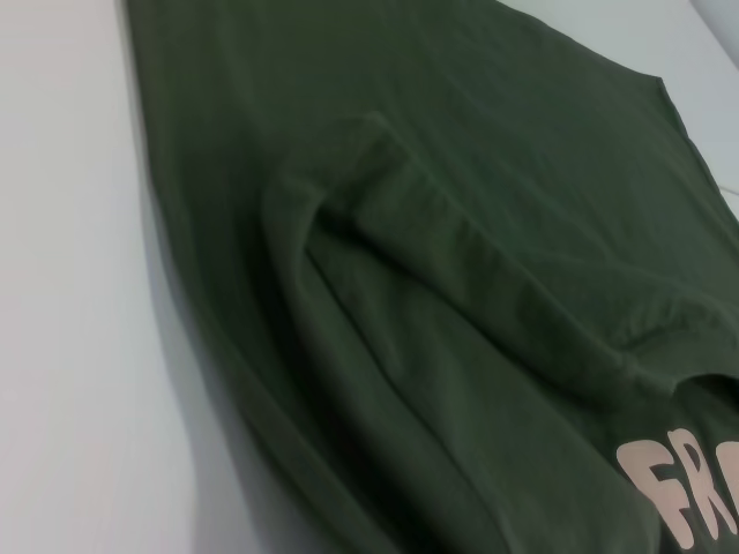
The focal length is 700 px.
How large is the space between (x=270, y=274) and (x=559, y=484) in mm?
129

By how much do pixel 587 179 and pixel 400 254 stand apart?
21.4cm

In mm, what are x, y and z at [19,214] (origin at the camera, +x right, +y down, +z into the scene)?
(-100, -20, 207)

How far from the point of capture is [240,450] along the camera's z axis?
206 millimetres

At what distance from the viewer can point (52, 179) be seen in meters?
0.22

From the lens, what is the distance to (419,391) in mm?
244

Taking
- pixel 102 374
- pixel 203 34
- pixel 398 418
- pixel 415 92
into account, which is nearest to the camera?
pixel 102 374

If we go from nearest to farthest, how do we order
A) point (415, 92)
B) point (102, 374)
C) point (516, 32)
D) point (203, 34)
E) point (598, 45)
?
point (102, 374) → point (203, 34) → point (415, 92) → point (516, 32) → point (598, 45)

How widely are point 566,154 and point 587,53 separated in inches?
6.54

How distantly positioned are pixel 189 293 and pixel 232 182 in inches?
2.12

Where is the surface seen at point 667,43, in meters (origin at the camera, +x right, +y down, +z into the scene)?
(0.326, -0.254, 0.757)

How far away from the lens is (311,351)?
229 millimetres

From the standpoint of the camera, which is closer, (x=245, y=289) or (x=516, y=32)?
(x=245, y=289)

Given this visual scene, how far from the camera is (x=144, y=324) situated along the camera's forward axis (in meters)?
0.21

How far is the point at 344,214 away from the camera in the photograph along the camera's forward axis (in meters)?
0.27

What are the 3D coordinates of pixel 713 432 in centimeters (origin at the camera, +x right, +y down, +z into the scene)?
(17.4, 7.5, 35.2)

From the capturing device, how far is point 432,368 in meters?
0.26

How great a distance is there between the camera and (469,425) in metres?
0.25

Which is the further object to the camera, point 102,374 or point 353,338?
point 353,338

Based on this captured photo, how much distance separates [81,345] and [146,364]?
0.02 m

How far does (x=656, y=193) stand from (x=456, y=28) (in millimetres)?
180

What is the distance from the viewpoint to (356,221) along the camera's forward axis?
0.897ft

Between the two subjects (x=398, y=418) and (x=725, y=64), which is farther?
(x=725, y=64)
